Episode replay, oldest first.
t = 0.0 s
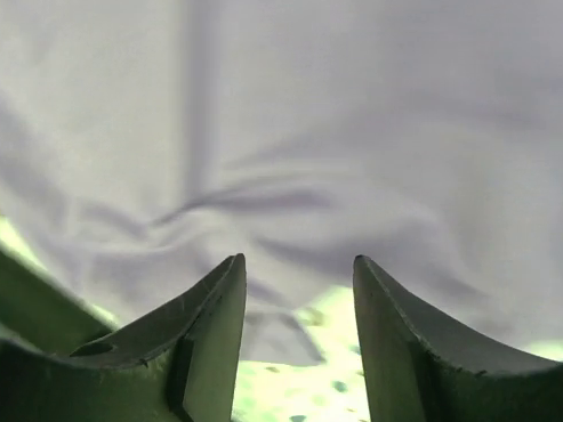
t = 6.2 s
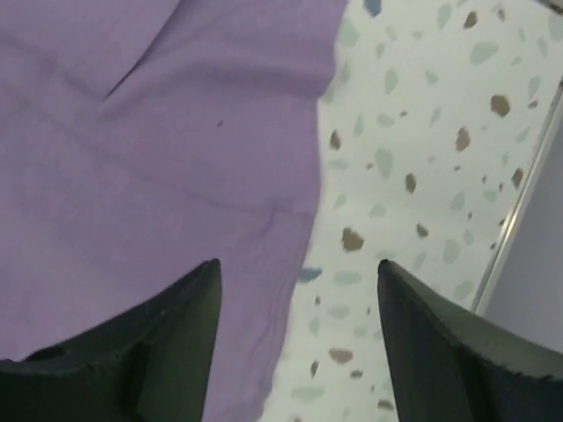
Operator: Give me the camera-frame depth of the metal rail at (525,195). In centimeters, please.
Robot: The camera is 36.7 centimeters from the metal rail at (525,195).
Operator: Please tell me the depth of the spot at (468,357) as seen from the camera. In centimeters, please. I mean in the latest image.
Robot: 6.8 centimeters, roughly.
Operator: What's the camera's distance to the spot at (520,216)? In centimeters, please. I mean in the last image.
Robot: Estimated at 36.8 centimeters.
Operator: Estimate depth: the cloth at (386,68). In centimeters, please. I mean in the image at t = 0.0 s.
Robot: Around 18.4 centimeters.
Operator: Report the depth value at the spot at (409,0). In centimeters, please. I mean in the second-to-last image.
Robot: That's 16.6 centimeters.
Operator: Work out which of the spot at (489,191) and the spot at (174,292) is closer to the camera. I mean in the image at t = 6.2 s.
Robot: Should be the spot at (174,292).
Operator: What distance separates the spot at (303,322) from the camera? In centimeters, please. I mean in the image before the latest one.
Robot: 29.9 centimeters, roughly.
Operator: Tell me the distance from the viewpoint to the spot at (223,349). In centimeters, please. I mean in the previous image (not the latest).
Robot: I'd say 10.8 centimeters.
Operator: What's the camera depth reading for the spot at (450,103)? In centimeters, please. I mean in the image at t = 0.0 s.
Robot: It's about 18.4 centimeters away.
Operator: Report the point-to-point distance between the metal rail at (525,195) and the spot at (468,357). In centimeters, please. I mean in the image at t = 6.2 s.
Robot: They're about 34.9 centimeters apart.
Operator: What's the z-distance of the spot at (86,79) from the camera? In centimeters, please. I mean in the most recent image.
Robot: 24.8 centimeters.
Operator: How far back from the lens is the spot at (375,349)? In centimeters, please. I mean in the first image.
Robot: Close to 10.5 centimeters.
